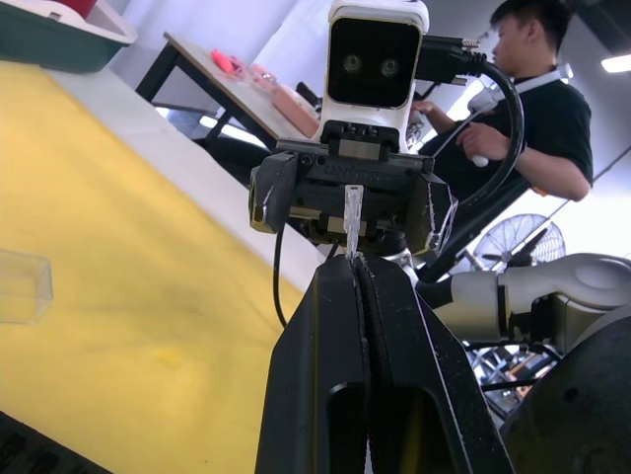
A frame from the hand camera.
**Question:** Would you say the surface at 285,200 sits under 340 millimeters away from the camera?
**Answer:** yes

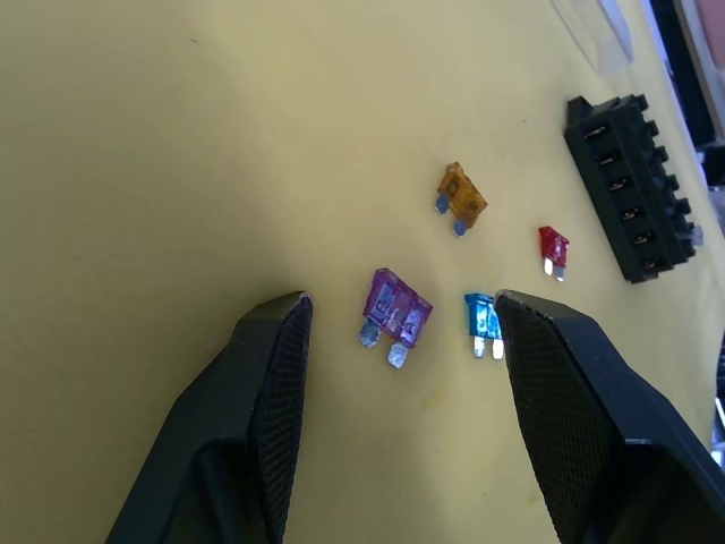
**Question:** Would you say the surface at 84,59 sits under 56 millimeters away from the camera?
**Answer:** no

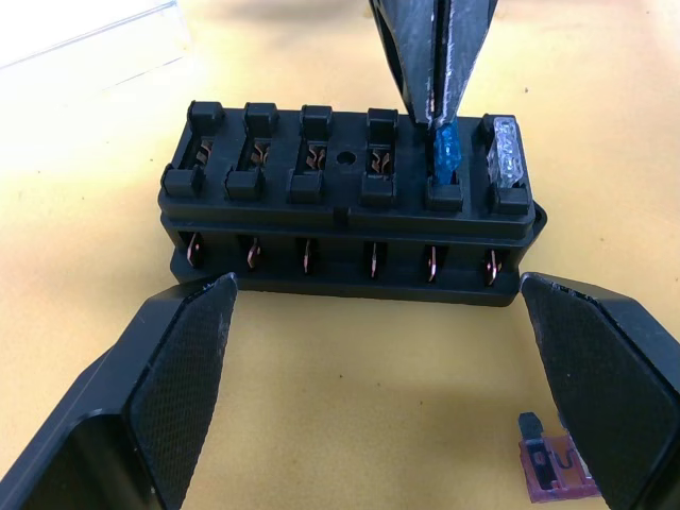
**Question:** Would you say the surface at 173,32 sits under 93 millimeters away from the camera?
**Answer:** no

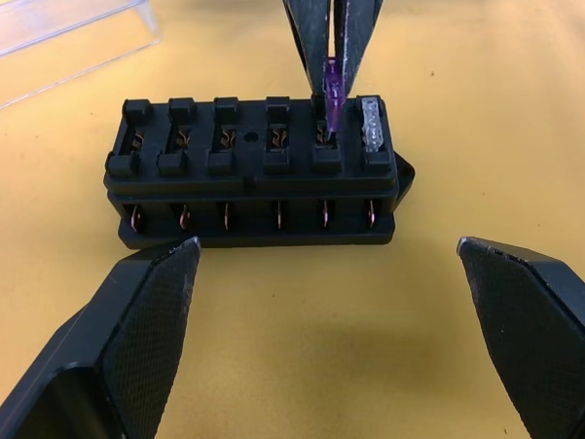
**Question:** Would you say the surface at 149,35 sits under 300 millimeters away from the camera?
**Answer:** yes

